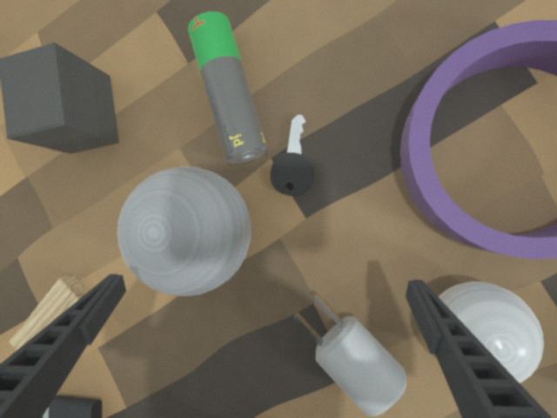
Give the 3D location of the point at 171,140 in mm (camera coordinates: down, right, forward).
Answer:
(-37, -58, 191)

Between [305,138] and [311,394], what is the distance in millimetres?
126

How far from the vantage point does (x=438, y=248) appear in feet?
0.54

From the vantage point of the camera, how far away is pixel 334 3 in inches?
6.91

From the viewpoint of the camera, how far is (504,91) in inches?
6.29

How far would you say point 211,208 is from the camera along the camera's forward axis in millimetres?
135

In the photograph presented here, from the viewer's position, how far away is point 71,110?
164 millimetres

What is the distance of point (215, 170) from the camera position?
0.18 meters

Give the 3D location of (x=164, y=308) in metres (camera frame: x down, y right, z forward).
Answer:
(0.053, -0.061, 0.189)

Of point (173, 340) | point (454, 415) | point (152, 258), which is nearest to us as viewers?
point (152, 258)

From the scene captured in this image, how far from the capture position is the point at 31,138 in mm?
169

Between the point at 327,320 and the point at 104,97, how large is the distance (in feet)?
0.54

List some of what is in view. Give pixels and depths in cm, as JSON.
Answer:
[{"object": "ball", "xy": [184, 231], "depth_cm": 12.9}, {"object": "key", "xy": [292, 165], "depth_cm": 17.4}, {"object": "battery", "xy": [226, 88], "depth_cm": 16.3}, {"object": "block", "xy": [50, 308], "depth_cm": 19.0}, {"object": "charger", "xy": [358, 363], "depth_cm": 14.4}]

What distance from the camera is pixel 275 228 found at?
178 millimetres

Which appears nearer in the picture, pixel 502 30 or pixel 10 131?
pixel 502 30

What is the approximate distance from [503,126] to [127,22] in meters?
0.20

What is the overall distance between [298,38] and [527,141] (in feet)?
0.39
